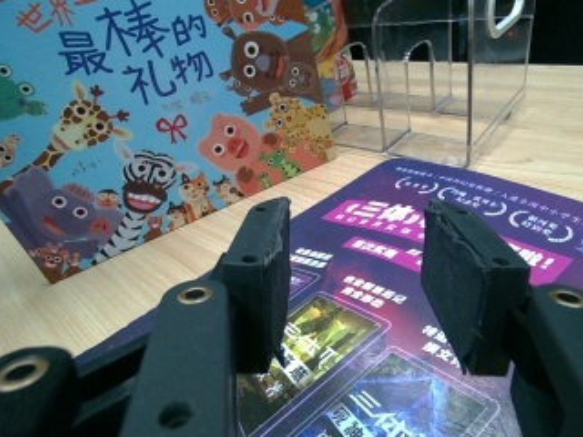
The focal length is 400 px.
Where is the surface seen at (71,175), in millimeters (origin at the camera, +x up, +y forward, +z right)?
(31, 302, -159)

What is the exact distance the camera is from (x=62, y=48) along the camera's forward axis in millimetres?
271

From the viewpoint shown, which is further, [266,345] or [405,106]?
[405,106]

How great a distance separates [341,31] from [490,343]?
476mm

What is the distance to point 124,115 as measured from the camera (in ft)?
0.988

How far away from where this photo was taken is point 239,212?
1.150 feet

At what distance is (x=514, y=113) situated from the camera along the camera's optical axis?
0.376m

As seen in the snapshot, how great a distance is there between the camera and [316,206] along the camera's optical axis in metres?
0.257

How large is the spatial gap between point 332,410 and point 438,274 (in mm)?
68

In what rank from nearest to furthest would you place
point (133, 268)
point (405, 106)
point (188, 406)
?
point (188, 406) → point (133, 268) → point (405, 106)

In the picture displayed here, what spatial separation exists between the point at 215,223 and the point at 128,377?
27.6 cm

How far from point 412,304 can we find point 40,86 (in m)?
0.273

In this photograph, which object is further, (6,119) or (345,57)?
(345,57)

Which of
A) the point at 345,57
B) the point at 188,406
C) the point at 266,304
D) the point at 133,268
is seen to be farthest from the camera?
the point at 345,57

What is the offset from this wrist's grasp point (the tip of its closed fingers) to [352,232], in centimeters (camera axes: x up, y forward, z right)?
(0.1, 10.6, 1.6)

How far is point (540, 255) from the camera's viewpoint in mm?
165

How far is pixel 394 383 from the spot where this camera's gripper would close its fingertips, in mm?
58

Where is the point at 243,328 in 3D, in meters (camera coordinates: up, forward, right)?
(-0.022, 0.079, -0.009)

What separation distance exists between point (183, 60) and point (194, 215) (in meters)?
0.126

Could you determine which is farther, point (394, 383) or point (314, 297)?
point (314, 297)

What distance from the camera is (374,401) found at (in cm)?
13.2

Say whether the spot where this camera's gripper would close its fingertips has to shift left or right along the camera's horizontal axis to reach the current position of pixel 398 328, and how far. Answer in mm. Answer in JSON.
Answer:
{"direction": "right", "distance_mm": 24}

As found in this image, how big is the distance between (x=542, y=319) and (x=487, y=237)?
23 mm

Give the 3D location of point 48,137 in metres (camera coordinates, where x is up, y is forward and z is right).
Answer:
(0.056, 0.287, -0.167)

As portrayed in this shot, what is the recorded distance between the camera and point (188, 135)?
1.069 ft

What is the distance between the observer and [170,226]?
0.348m

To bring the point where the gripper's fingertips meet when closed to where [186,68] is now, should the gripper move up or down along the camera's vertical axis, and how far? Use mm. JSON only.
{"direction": "up", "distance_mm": 122}
